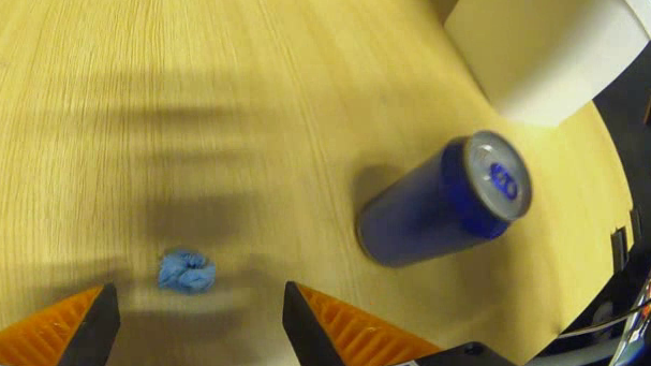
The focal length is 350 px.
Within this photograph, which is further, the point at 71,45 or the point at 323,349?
the point at 71,45

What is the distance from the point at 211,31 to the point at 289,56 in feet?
0.237

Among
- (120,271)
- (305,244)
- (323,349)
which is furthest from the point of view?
(305,244)

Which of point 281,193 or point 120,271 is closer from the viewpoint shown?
point 120,271

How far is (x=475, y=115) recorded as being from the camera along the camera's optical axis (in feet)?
1.127

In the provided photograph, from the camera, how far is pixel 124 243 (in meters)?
0.170

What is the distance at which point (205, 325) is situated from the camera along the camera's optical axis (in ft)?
0.567

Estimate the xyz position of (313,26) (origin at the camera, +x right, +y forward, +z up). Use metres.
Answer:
(-0.001, 0.307, 0.171)

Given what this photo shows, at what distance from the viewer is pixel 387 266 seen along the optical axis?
22.8 cm

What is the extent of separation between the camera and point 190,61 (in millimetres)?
236

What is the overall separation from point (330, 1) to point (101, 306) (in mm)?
381

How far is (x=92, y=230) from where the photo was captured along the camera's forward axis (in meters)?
0.164

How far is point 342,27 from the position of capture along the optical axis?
12.68 inches

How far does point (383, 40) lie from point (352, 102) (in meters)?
0.119

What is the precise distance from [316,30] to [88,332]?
32.3 centimetres

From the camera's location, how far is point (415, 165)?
0.908 ft

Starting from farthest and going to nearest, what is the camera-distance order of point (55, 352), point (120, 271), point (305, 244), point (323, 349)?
point (305, 244), point (120, 271), point (323, 349), point (55, 352)

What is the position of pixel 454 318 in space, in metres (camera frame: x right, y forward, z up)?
(0.112, 0.241, -0.118)

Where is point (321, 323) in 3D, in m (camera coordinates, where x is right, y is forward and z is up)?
(0.003, 0.124, -0.061)

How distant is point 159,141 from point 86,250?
94 mm

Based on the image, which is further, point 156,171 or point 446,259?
point 446,259

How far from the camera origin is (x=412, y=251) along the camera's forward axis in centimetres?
19.4

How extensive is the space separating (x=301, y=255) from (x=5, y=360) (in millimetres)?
172
